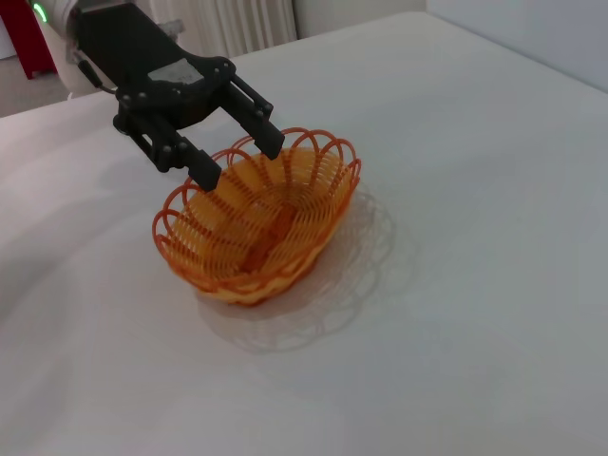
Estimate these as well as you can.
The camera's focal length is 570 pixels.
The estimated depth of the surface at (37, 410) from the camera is 0.325 m.
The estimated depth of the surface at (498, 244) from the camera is 0.384 m.
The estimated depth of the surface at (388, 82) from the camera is 0.627 m.
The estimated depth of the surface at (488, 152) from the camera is 0.479 m.
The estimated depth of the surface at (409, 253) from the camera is 0.389 m.
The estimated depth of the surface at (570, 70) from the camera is 0.575 m.
